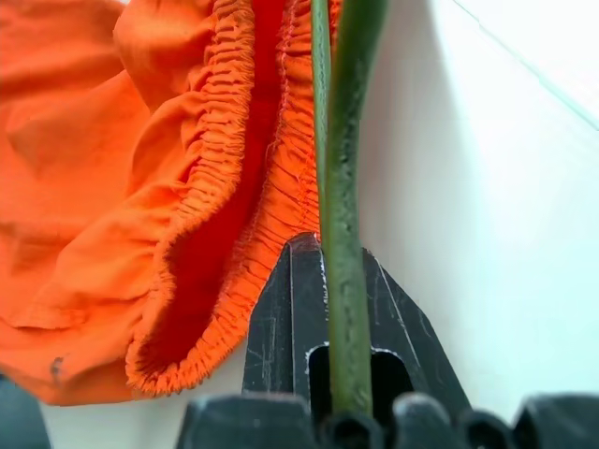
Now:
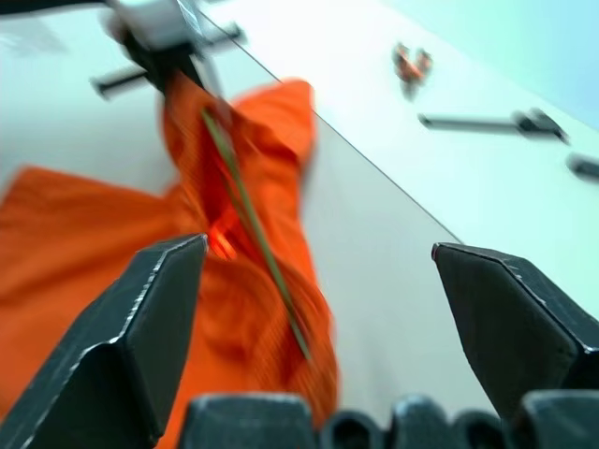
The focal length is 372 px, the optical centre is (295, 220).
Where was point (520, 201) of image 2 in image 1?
out of view
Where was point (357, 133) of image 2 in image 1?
out of view
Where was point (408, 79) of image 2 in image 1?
out of view
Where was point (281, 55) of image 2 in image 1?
out of view
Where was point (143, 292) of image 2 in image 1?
on the gripper
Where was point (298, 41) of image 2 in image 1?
out of view
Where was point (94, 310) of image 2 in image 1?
on the gripper
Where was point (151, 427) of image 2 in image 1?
on the gripper
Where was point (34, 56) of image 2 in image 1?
out of view
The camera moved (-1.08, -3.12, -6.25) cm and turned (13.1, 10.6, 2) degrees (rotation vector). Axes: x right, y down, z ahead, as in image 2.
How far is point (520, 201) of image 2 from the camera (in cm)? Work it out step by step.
Match in image 1: out of view, so can't triangulate
Estimated depth ≈ 40.9 cm
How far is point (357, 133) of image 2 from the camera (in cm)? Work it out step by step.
Match in image 1: out of view, so can't triangulate
Estimated depth ≈ 44.5 cm
